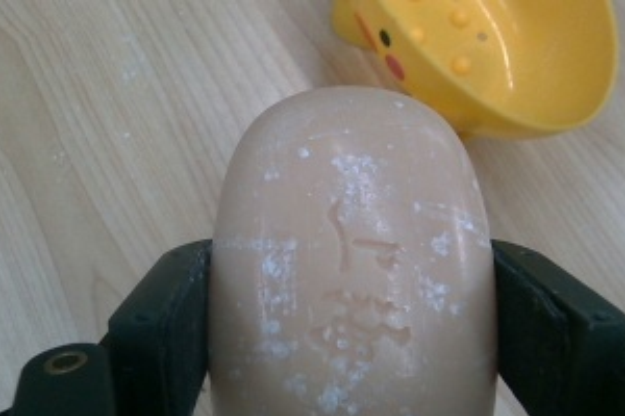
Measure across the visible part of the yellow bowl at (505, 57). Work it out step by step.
Physical size ≈ 7.1 cm
Edge pixels: (388, 69), (615, 69)
Apparent size = 615 − 388 = 227 px
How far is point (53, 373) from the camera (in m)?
0.062
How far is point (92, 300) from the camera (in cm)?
16.5
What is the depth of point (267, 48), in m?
0.196
